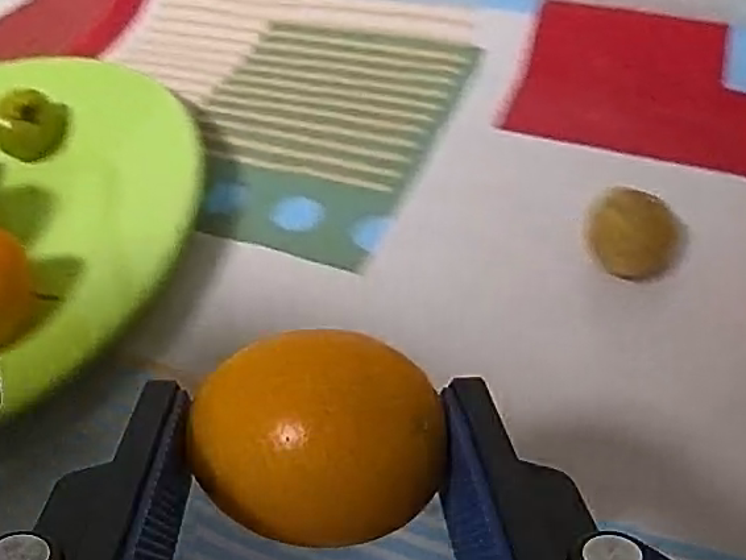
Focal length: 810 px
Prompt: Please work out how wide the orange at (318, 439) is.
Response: 36 millimetres

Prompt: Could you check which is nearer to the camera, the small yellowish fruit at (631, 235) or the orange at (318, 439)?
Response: the orange

